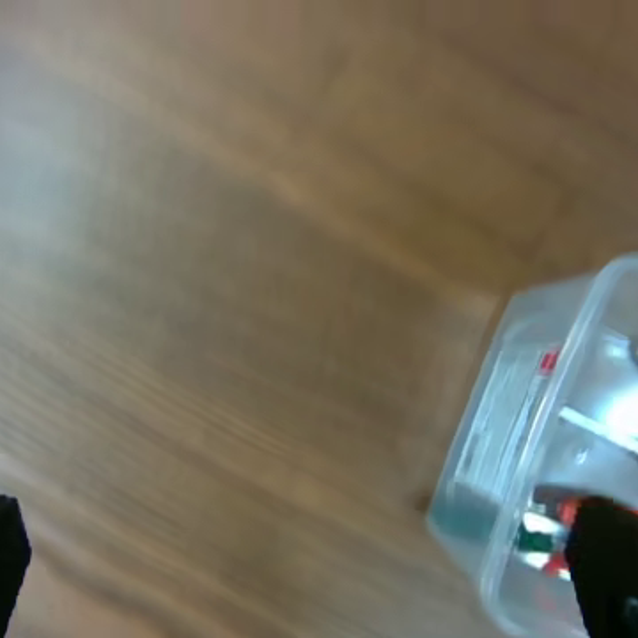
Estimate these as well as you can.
Question: How far should the hand move laterally to line up with the container at (555, 373)? Answer in cm.
Answer: right 11.6

Question: how far do I still have to push forward to be even with the container at (555, 373)
Answer in cm. Digits only.
Answer: 15.4

